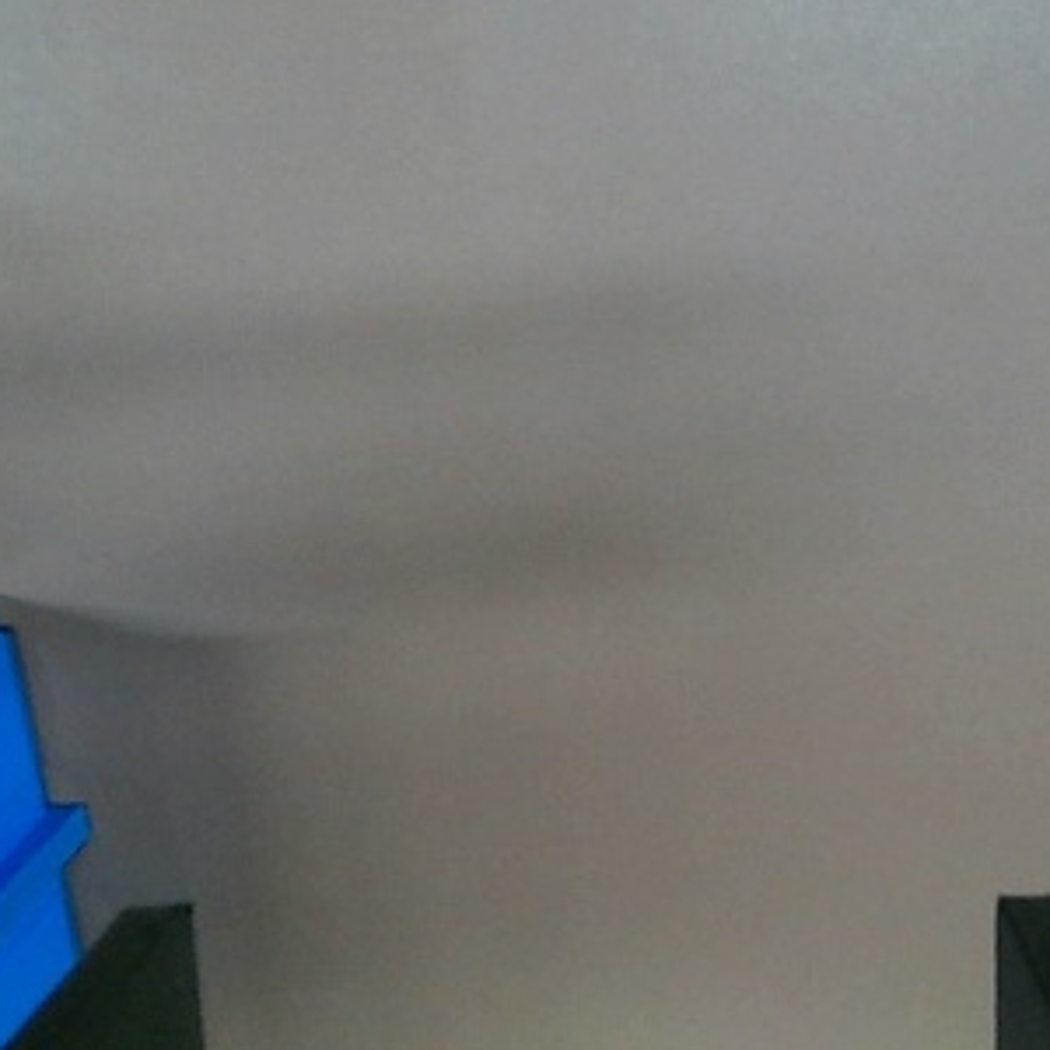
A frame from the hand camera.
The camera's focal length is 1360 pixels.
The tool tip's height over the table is 44.8 cm.
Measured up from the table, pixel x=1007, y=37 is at 0.0 cm.
